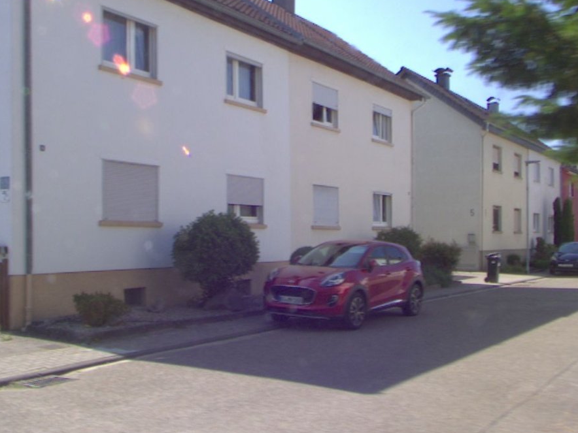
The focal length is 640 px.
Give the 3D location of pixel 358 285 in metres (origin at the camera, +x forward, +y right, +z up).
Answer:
(11.36, 1.21, -1.18)

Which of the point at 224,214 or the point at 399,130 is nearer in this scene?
the point at 224,214

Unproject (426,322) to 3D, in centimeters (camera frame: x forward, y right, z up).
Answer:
(1272, 268, -201)

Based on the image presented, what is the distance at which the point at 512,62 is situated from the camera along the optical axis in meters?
4.23

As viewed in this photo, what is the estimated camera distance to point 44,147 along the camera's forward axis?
10783 millimetres

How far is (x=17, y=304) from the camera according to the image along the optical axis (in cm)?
1038

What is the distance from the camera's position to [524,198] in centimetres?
3651

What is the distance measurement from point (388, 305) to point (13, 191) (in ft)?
23.3

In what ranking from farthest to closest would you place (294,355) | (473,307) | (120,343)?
1. (473,307)
2. (120,343)
3. (294,355)

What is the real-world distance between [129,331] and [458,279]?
17.9 m

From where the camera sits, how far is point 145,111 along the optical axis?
12.9 m

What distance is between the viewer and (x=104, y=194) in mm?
11943

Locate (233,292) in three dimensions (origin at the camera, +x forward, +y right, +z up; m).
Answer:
(12.78, -1.14, -1.46)

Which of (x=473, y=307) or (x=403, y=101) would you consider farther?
(x=403, y=101)

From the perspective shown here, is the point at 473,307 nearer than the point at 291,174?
Yes

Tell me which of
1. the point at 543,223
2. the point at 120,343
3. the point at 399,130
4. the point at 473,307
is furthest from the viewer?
the point at 543,223

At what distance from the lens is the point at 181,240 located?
12.6 meters

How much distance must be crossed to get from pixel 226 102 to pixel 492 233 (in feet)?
66.5

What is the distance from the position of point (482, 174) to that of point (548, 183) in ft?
41.4

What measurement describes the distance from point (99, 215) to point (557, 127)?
9.27 m

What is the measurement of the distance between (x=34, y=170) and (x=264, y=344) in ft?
15.8

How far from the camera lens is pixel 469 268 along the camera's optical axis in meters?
30.3

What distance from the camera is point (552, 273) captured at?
30.3 m
